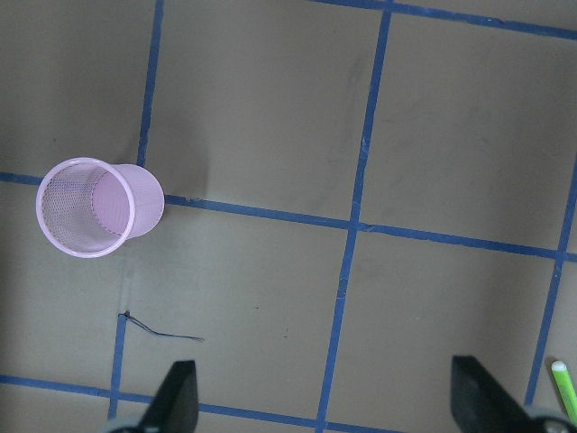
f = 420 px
> Find the distance between the surface at (x=242, y=398) and the surface at (x=162, y=227). In mm, please.
221
> How far back from the lens is the surface at (x=38, y=367) (mm)?
489
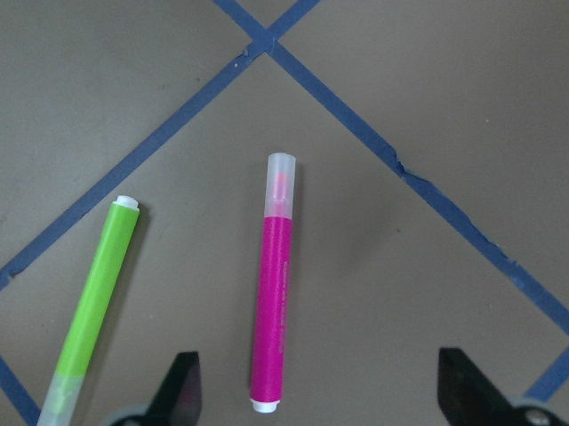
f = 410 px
> Find the distance between the surface at (x=439, y=128) and the surface at (x=172, y=210). In mm, please.
157
> How far back from the lens is the surface at (x=170, y=76) (mm)?
249
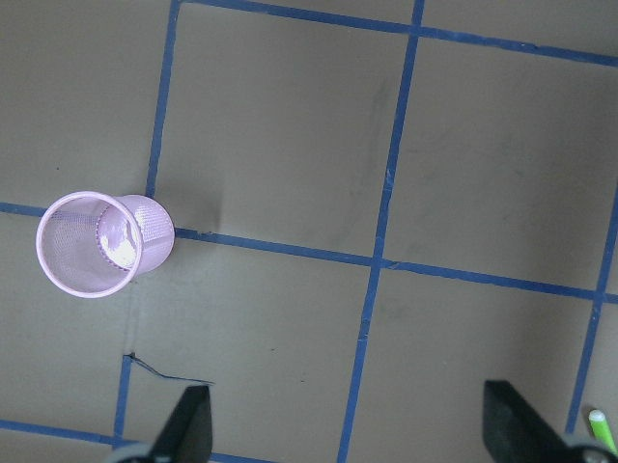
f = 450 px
> Find the distance between the surface at (x=330, y=100) and the surface at (x=249, y=112). In mm, please.
84
> How far back from the lens is the surface at (x=249, y=112) (mm)?
459
